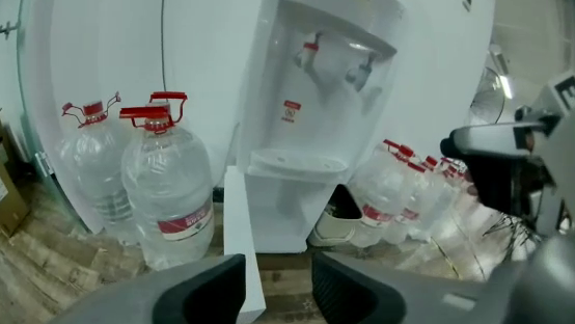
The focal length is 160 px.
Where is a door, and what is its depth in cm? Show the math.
Location: (240, 238)
Edges: (223, 248), (254, 243)
Size in the image = sqrt((254 - 223)^2 + (248 - 243)^2) = 31 px
Actual size: about 4.5 cm
Depth = focal length * actual size / size in the image = 160 * 4.5 / 31 = 23.2 cm
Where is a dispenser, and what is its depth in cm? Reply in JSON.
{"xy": [324, 73], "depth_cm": 27.0}
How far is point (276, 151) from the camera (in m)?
0.349
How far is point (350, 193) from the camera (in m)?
0.699
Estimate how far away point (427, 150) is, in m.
0.734
